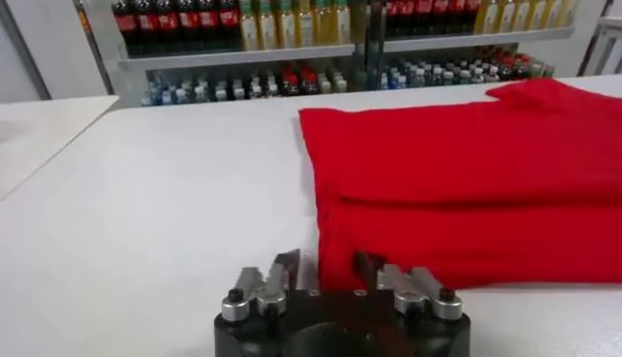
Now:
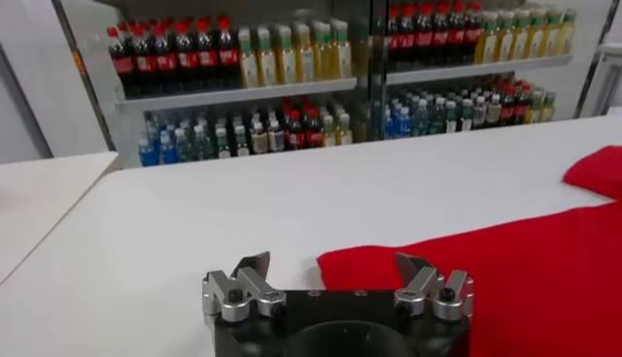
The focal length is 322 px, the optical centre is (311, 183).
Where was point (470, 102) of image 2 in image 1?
[468, 73]
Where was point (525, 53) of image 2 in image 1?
[526, 24]
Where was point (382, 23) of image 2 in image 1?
out of view
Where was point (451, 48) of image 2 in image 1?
[451, 16]
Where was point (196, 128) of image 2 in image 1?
[197, 89]
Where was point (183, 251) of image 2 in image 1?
[172, 168]
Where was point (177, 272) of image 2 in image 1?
[166, 181]
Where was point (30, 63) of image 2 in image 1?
[34, 20]
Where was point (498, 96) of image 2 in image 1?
[496, 68]
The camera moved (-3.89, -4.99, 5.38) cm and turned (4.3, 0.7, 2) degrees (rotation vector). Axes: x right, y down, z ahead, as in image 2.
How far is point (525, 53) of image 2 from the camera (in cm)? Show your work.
Match in image 1: (526, 24)
Lens distortion: small
With the camera's turn undone = (526, 24) rotated by (-4.3, -0.7, -2) degrees = (508, 47)
Parallax in x = 508 − 525 = -17 px
Pixels from centre = 508 − 311 = 197 px
Depth = (focal length × move right − pixels from centre × move ahead) / parallax = (322 × (-3.89) − 197 × 5.38) / (-17) = (-1252.58 − 1059.86) / (-17) = -2312.44 / (-17) = 136.0 cm
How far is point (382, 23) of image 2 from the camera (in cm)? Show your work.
Match in image 1: out of view, so can't triangulate
Depth ≈ 108.2 cm
